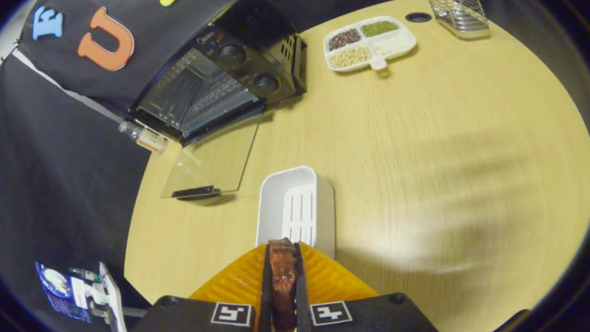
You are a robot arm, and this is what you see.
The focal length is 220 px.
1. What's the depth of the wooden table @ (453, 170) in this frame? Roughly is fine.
About 0.17 m.
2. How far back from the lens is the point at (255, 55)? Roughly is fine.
About 0.25 m.
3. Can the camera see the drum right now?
No.
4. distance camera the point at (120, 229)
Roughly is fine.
About 0.74 m.
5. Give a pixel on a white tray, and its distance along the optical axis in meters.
(297, 204), 0.25 m
